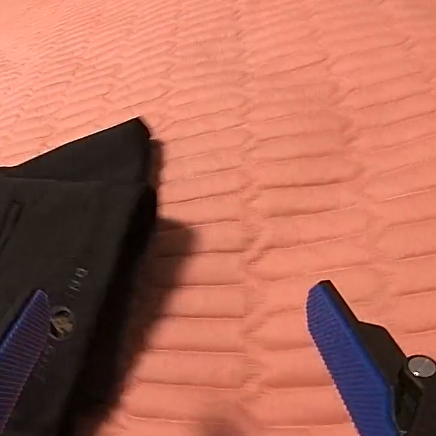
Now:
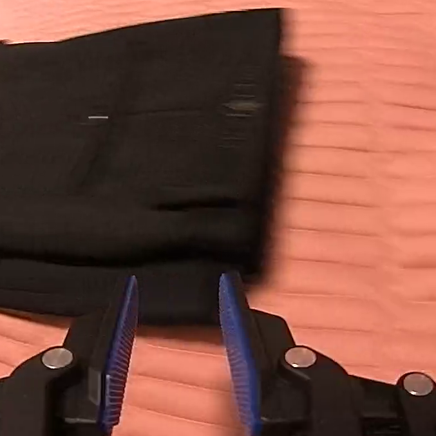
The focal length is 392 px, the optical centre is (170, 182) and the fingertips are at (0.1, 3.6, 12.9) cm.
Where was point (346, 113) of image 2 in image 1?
[221, 208]
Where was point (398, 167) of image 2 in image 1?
[273, 265]
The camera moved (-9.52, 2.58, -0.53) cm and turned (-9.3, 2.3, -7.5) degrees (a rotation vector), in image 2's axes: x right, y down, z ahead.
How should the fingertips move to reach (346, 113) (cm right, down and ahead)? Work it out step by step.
In image 1: (221, 208)
Lens distortion: too large to triangulate
Estimated depth: about 23.5 cm
Right of the camera: about 11.5 cm
Down from the camera: about -4.5 cm
Offset = (right, down, depth) - fingertips = (11.5, -4.5, 23.5) - (0.1, 3.6, 12.9) = (11.4, -8.1, 10.6) cm
Between the fingers? no
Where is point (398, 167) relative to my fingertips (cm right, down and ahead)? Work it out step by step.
In image 1: (273, 265)
Lens distortion: too large to triangulate
Estimated depth: about 20.4 cm
Right of the camera: about 13.5 cm
Down from the camera: about -0.9 cm
Offset = (right, down, depth) - fingertips = (13.5, -0.9, 20.4) - (0.1, 3.6, 12.9) = (13.4, -4.5, 7.5) cm
Between the fingers? no
